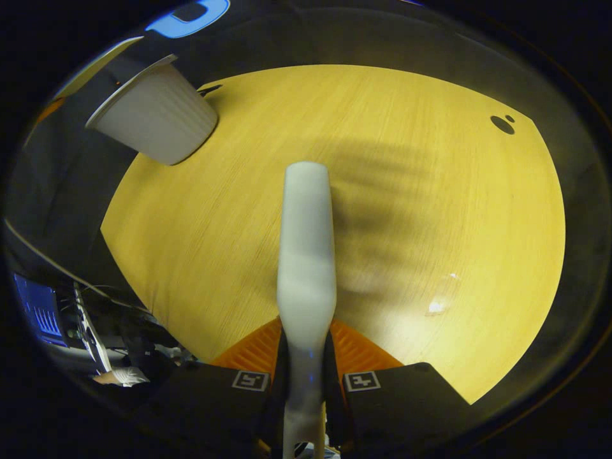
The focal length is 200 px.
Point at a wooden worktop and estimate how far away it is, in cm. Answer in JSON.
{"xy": [404, 191], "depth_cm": 19.6}
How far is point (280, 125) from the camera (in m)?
0.270
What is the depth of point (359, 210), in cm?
20.6
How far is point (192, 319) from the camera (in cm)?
23.9
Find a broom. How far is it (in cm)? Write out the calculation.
Location: (306, 255)
Opposite edges: (278, 310), (335, 310)
Size in the image = 335 - 278 = 57 px
True size ≈ 3.1 cm
Distance from the camera = focal length * true size / size in the image = 200 * 3.1 / 57 = 10.9 cm
